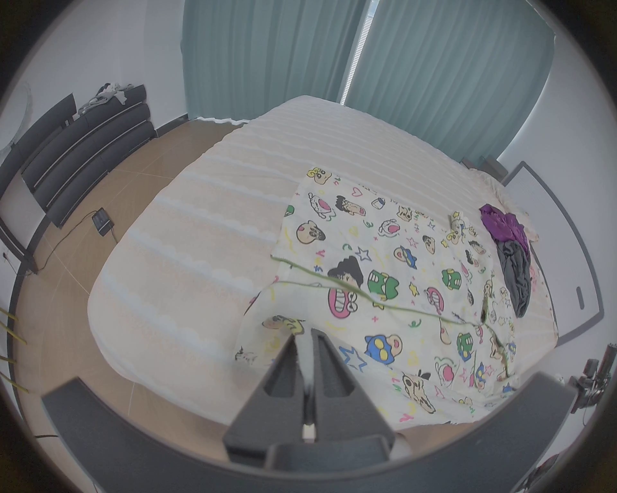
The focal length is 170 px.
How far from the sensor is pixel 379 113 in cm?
112.7

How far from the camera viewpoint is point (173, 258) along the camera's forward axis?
180mm

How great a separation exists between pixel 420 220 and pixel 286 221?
0.30 m

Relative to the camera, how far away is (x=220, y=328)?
0.15 metres

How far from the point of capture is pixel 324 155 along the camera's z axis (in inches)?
15.87

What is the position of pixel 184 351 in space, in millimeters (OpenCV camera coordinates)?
(-126, 108, 129)

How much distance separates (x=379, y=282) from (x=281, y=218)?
17.1 cm

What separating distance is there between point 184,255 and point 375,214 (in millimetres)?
323

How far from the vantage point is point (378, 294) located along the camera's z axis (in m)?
0.20

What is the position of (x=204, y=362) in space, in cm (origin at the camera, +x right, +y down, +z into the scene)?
(-10.3, 11.7, 12.9)

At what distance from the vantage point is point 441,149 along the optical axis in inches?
48.10

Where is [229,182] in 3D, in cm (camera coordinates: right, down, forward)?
(-14.4, -11.7, 27.8)

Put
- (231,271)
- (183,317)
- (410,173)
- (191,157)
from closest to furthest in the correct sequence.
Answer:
(183,317)
(231,271)
(410,173)
(191,157)

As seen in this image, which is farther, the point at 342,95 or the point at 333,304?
the point at 342,95

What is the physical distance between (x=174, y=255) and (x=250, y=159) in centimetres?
25.7

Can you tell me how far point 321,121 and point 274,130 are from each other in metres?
0.26

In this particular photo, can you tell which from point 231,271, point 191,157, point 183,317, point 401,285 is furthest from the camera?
point 191,157

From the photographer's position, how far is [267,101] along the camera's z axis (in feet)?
4.12

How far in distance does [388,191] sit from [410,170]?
24.8 cm

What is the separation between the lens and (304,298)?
181mm

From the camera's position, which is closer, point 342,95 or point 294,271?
point 294,271

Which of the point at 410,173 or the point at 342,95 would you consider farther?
the point at 342,95

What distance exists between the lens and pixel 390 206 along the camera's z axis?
32.8 cm
